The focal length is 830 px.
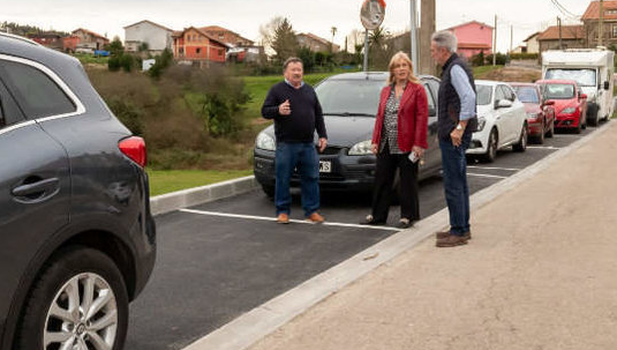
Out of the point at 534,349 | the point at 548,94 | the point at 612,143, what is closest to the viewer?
the point at 534,349

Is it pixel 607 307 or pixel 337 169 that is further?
pixel 337 169

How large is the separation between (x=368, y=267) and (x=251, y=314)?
1540 millimetres

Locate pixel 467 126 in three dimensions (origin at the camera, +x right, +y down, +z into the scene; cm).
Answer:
(140, -43, 726)

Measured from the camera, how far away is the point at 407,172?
8175 mm

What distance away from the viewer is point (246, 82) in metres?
28.0

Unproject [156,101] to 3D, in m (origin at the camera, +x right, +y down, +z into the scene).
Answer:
(-3.89, -1.89, 21.11)

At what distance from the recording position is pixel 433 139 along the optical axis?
1101 cm

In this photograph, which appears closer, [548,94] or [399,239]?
[399,239]

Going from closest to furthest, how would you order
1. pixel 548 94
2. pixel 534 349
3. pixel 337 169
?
pixel 534 349 → pixel 337 169 → pixel 548 94

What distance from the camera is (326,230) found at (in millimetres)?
8209

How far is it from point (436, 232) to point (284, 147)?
177cm

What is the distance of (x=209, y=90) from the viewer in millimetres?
25029

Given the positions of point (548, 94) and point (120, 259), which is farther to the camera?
point (548, 94)

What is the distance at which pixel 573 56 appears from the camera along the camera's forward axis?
2879 centimetres

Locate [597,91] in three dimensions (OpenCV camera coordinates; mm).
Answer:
(9758, -2799, 27635)

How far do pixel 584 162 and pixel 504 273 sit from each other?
935 centimetres

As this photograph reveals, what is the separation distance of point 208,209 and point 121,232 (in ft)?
17.7

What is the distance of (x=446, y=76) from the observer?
7.31 meters

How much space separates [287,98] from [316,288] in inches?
115

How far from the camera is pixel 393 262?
674 centimetres

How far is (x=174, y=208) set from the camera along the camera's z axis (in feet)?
30.2

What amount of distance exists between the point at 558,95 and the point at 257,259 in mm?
19238
